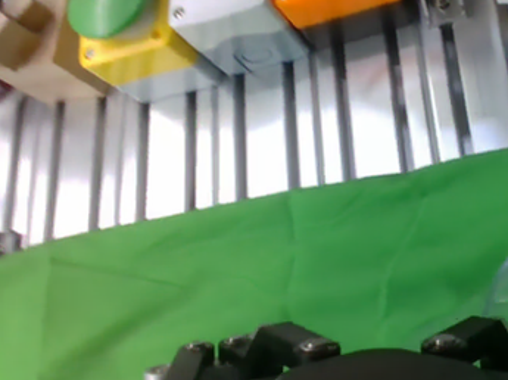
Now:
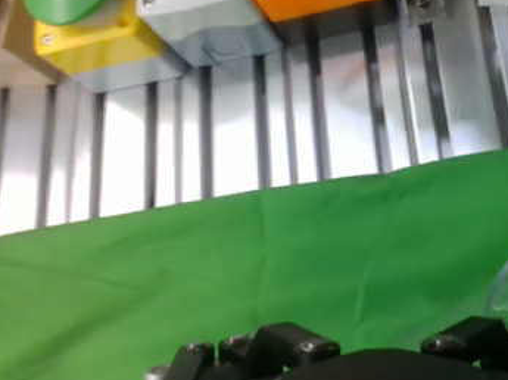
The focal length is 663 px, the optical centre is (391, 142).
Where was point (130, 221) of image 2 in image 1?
[171, 223]
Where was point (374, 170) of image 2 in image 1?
[397, 169]
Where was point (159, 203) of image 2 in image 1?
[198, 206]
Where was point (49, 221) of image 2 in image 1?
[100, 224]
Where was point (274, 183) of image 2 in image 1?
[303, 184]
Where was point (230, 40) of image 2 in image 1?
[259, 48]
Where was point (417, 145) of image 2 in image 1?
[438, 143]
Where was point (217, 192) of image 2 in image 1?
[250, 193]
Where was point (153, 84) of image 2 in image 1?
[193, 93]
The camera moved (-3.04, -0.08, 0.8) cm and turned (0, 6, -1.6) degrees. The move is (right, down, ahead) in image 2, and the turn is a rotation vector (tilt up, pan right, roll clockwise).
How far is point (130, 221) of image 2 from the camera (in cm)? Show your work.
Same point in image 1: (171, 223)
Lens distortion: small
Without the rotation = (171, 223) rotated by (0, -6, 1.6) degrees = (89, 219)
Disparity in x = 89 − 130 = -41 px
Pixels from centre = 89 − 391 = -302 px
Depth = (focal length × move right − pixels from centre × move ahead) ÷ disparity = (663 × (-3.04) − (-302) × 0.8) ÷ (-41) = (-2015.52 − (-241.6)) ÷ (-41) = -1773.92 ÷ (-41) = 43.3 cm
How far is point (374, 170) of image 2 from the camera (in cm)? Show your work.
Same point in image 1: (397, 169)
Lens distortion: small
Without the rotation = (397, 169) rotated by (0, -6, 1.6) degrees = (327, 168)
Disparity in x = 327 − 374 = -47 px
Pixels from centre = 327 − 391 = -64 px
Depth = (focal length × move right − pixels from centre × move ahead) ÷ disparity = (663 × (-3.04) − (-64) × 0.8) ÷ (-47) = (-2015.52 − (-51.2)) ÷ (-47) = -1964.32 ÷ (-47) = 41.8 cm
